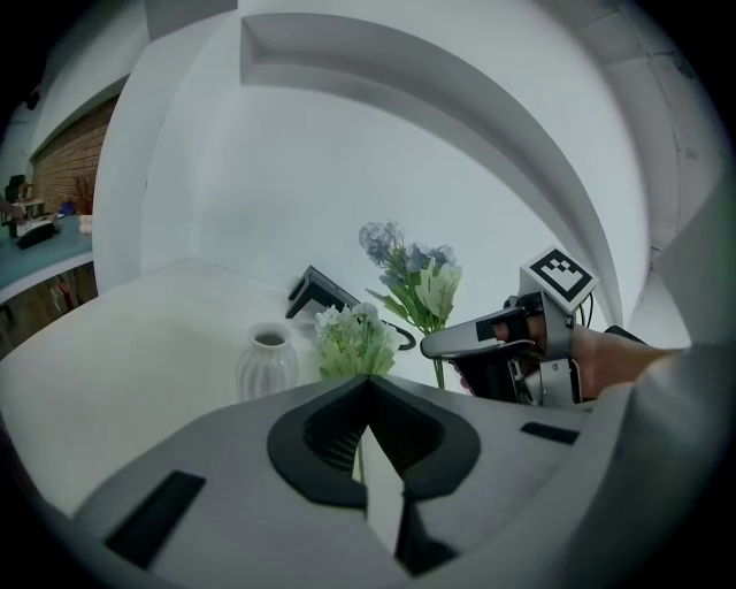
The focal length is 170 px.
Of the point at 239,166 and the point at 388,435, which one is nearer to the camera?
the point at 388,435

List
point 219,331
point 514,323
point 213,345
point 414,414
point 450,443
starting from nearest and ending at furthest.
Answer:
point 450,443, point 414,414, point 514,323, point 213,345, point 219,331

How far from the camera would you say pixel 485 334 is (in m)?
0.14

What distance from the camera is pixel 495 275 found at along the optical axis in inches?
21.44

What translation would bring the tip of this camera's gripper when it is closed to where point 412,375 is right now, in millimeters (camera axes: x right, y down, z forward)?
(85, 122, 225)

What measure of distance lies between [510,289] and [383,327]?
60.7cm

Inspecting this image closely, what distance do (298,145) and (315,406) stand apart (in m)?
0.54

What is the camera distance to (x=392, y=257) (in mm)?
231

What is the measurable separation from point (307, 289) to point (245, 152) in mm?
429

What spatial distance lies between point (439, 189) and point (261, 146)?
0.50 metres

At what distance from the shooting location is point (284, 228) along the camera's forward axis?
42.7 cm

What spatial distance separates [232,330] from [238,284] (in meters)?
0.19

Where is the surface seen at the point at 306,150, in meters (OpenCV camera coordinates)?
(-0.157, -0.365, 0.361)

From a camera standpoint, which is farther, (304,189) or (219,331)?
(304,189)

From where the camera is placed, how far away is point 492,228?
0.48 meters

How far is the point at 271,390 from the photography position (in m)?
0.12

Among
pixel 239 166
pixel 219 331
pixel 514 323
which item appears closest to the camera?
pixel 514 323

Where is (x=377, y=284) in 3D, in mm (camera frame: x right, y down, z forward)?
(31, -20, 515)

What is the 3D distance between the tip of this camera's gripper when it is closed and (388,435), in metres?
0.04

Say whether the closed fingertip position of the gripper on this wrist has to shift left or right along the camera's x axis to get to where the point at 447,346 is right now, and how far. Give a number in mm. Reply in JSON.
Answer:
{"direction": "right", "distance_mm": 70}

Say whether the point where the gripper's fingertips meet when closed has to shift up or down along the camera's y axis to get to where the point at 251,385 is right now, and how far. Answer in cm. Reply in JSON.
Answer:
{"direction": "down", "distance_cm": 2.3}

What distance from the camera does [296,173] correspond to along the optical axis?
0.38 metres

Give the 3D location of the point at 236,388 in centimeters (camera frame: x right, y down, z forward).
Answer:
(-17.1, 12.6, 17.7)

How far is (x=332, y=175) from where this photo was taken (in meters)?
0.39

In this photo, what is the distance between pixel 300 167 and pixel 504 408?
1.779 ft

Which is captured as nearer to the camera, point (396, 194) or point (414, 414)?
point (414, 414)

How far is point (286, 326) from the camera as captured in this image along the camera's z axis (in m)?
0.34
